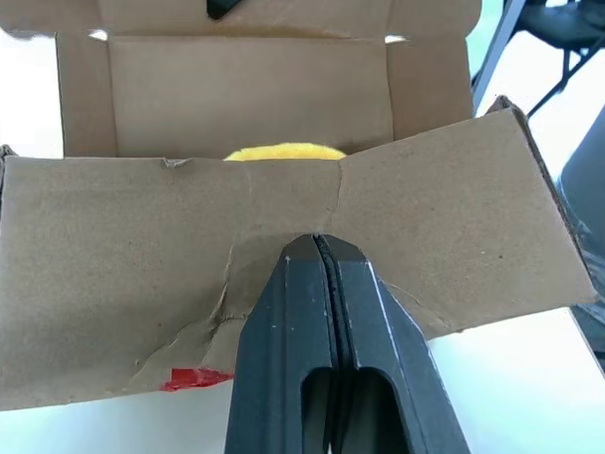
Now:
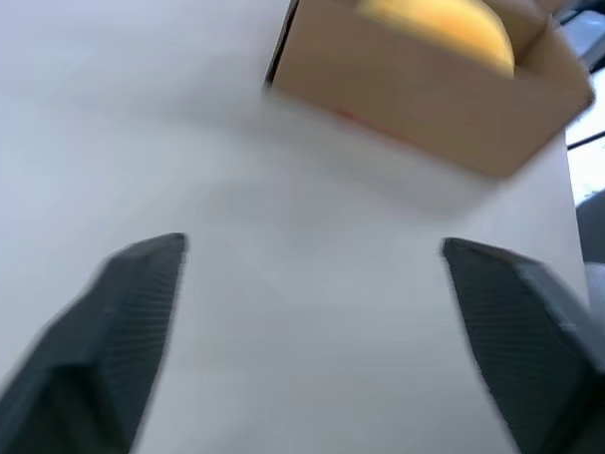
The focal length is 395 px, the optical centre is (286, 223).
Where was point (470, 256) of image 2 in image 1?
on the gripper
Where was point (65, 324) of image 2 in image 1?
on the gripper
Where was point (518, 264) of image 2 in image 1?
on the gripper
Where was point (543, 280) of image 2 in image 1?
on the gripper
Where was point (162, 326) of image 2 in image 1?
on the gripper
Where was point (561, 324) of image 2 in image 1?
on the gripper
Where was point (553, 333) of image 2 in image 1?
on the gripper
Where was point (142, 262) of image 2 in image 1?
on the gripper
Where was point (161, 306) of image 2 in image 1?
on the gripper
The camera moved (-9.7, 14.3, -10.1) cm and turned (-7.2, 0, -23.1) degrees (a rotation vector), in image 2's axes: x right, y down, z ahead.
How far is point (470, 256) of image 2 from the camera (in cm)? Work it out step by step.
Match in image 1: it moves with the camera, so can't triangulate
Depth by eye ≈ 8.8 cm
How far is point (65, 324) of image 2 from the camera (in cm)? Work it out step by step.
Match in image 1: it moves with the camera, so can't triangulate
Depth by eye ≈ 6.2 cm
